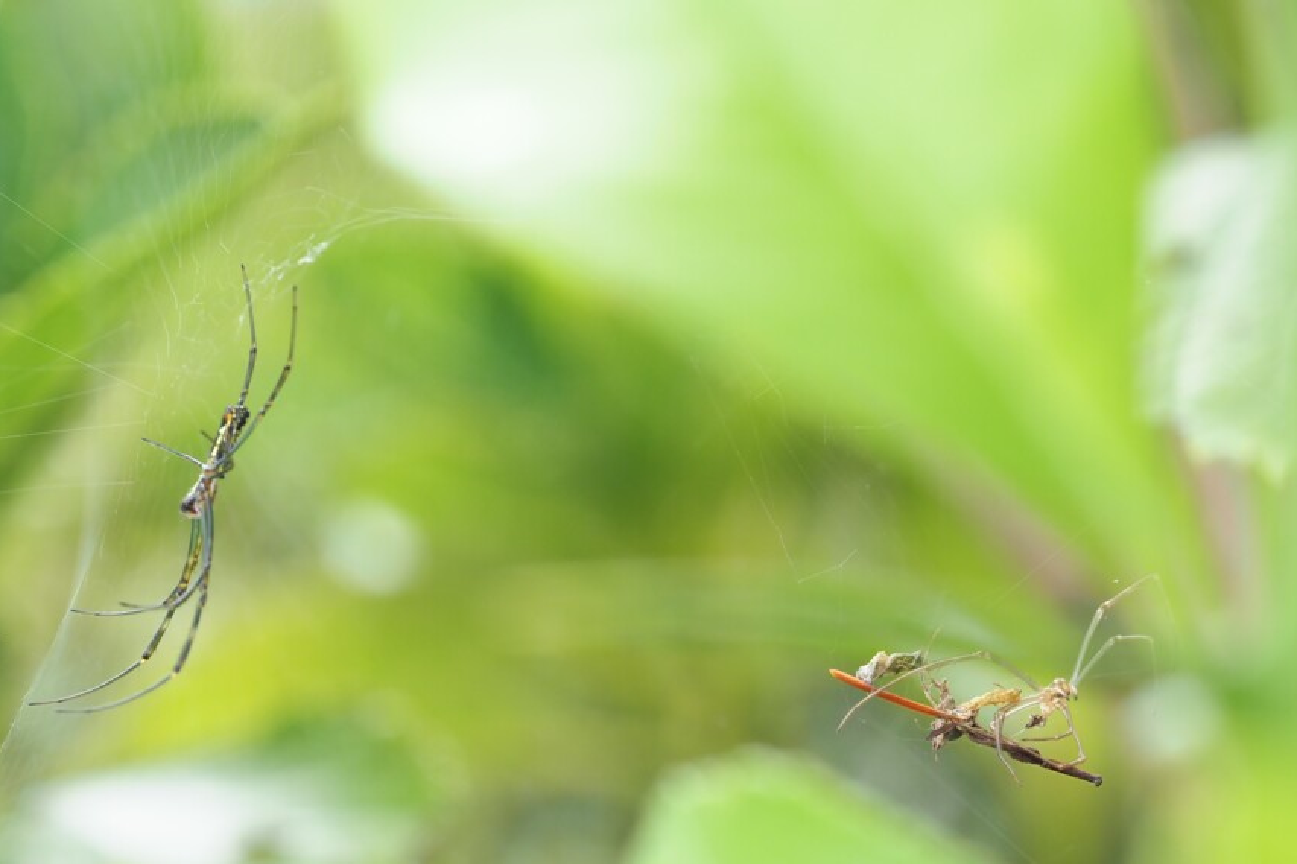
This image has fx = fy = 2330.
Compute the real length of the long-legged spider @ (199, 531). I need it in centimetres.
5.6 cm
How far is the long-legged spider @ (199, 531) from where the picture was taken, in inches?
11.8 in
